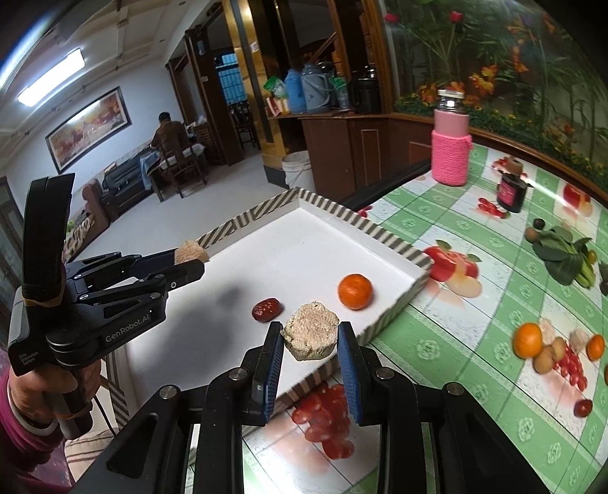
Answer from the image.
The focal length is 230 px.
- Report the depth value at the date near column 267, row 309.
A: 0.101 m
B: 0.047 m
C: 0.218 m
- C
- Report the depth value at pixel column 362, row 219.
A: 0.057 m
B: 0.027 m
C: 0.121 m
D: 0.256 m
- D
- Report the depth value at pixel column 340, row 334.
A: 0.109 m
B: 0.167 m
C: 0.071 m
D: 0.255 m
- A
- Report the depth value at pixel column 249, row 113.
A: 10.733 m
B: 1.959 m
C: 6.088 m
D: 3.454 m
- D
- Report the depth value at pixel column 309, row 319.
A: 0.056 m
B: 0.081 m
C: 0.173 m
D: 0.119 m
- D
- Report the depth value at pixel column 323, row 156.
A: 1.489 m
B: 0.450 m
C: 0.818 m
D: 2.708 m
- A
